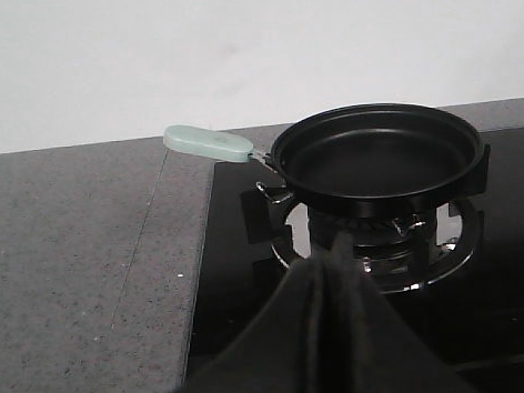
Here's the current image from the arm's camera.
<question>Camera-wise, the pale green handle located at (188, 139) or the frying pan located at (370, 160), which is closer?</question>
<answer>The pale green handle.</answer>
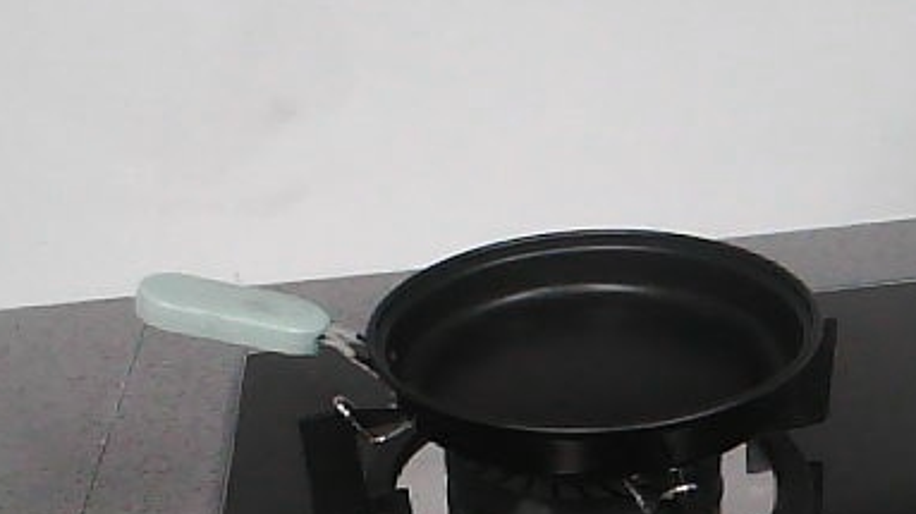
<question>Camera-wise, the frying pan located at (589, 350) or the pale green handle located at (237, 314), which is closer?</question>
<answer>The pale green handle.</answer>
